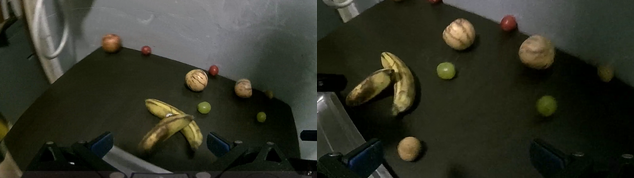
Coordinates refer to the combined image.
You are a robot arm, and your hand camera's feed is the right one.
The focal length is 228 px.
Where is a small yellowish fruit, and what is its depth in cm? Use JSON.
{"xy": [606, 73], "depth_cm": 27.6}
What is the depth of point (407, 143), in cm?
25.4
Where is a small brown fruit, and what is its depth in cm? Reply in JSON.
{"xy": [410, 148], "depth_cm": 25.1}
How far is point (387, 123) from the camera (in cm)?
31.0
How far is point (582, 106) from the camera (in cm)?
27.4
